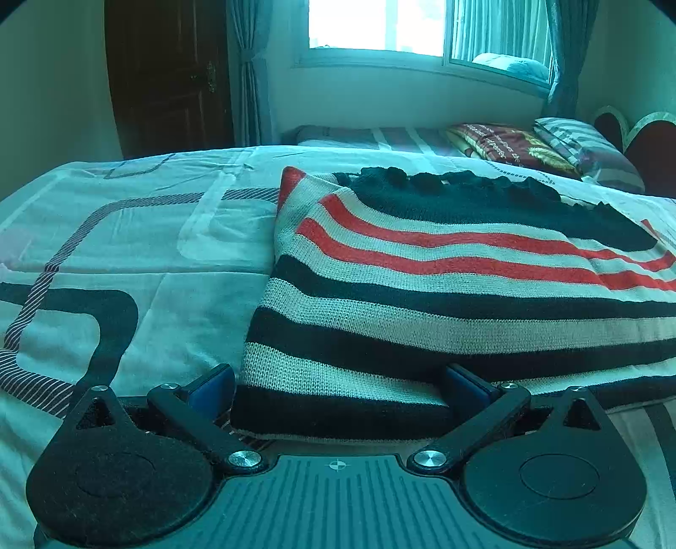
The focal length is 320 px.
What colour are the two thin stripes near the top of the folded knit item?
Red.
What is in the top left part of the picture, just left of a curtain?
A door.
From the camera's point of view, which is nearer: the dark wooden door at [165, 76] or the bed sheet at [160, 236]?
The bed sheet
Depth-wise, which is further back, the folded knit sweater at [444, 295] or the spot at pixel [315, 42]?
The spot at pixel [315, 42]
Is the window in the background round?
No, it has straight edges.
